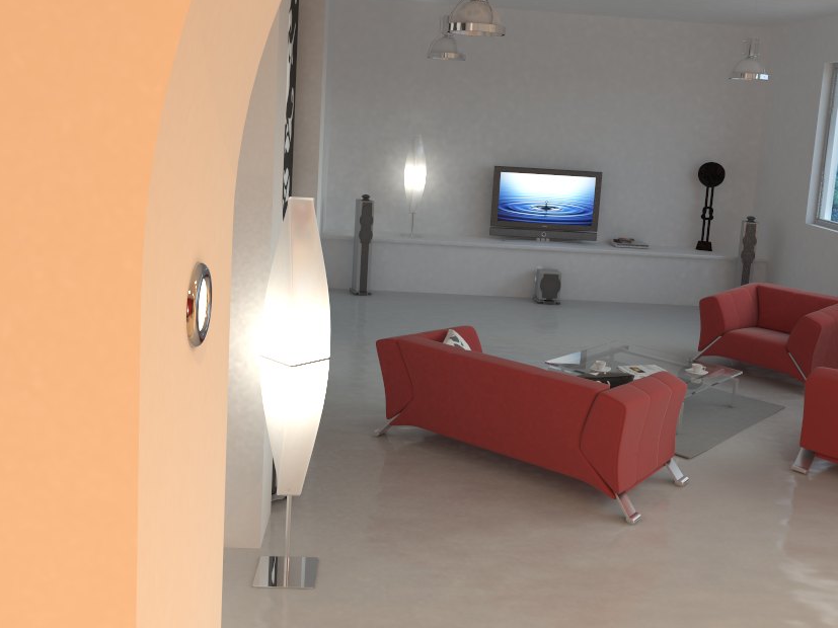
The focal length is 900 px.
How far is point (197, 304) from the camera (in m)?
1.09
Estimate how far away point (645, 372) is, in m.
6.89
